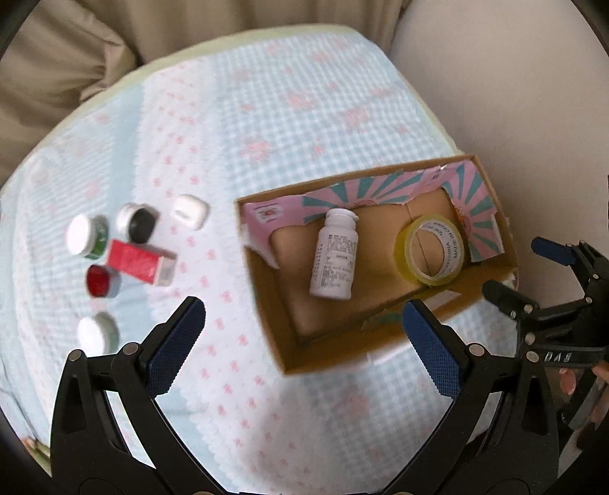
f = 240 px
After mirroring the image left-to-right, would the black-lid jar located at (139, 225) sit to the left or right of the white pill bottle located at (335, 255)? right
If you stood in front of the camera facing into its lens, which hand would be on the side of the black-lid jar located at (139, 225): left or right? right
